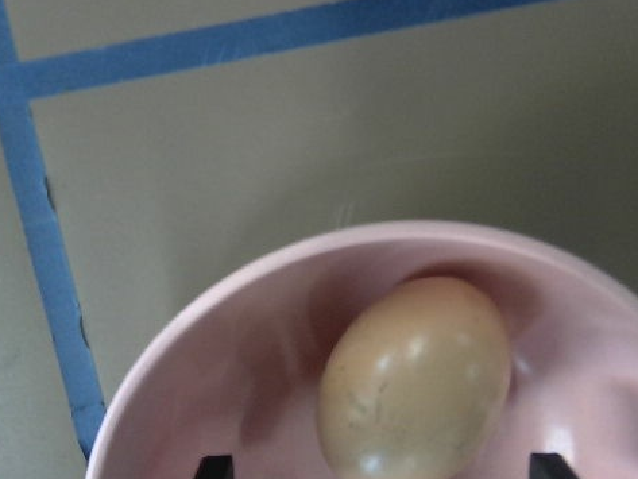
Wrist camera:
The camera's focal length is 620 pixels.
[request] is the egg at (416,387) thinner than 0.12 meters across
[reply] yes
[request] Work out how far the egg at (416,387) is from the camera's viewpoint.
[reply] 5.8 inches
